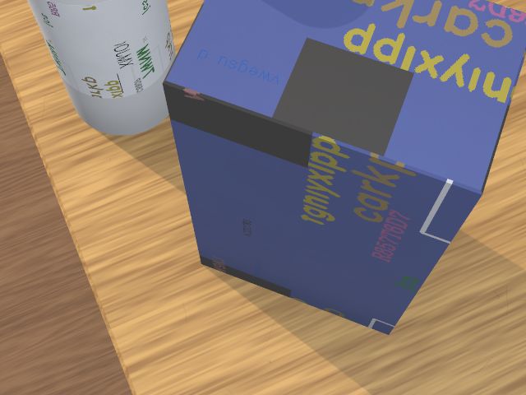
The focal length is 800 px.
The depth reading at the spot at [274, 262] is 35.4 centimetres.
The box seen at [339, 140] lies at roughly 23.1 centimetres from the camera.
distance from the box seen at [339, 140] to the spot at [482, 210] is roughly 20.5 centimetres
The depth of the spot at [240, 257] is 36.6 centimetres.
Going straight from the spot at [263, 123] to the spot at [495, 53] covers 7.3 centimetres.
